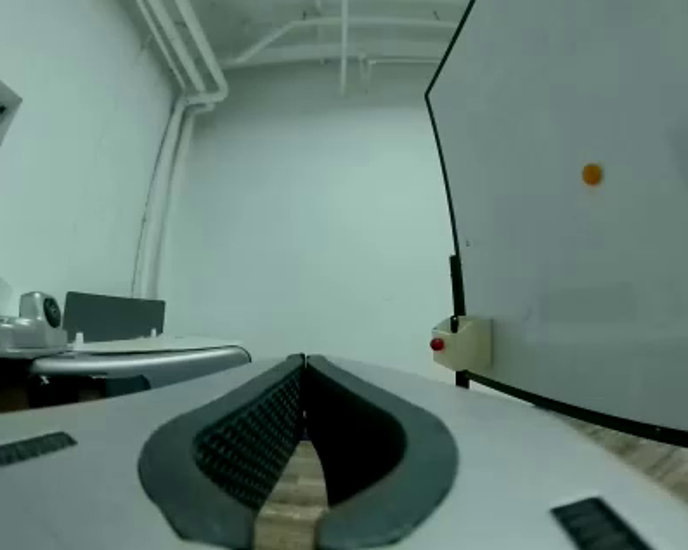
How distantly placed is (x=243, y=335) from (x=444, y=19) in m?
3.328

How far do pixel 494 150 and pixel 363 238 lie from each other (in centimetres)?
150.4

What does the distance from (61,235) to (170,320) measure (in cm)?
112.1

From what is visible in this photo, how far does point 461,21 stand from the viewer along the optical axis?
0.499 m

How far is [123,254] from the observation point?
4.556 feet

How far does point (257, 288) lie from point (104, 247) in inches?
43.36

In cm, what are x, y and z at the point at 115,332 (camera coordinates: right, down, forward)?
(-134.6, 41.3, 124.6)

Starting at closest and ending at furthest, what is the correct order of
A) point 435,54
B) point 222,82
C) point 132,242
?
1. point 132,242
2. point 222,82
3. point 435,54

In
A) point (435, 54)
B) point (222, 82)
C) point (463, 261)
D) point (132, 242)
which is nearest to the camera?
point (463, 261)

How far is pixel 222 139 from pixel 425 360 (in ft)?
8.337

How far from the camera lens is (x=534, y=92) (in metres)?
0.378

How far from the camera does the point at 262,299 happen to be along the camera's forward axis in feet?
6.330

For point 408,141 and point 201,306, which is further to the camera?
point 408,141

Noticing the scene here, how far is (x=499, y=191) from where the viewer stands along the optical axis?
54.1cm

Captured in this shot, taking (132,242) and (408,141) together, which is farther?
(408,141)

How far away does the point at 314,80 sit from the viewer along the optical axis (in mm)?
2149

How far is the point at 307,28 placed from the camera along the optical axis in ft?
5.893

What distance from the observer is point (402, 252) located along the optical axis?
202.5cm

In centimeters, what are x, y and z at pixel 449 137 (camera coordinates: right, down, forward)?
(33.2, -39.7, 70.6)

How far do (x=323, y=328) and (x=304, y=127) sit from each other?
172.9 centimetres

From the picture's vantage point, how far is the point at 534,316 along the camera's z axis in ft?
1.555

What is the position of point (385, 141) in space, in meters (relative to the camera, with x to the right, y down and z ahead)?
(0.396, -1.155, 2.115)

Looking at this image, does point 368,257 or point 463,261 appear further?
point 368,257
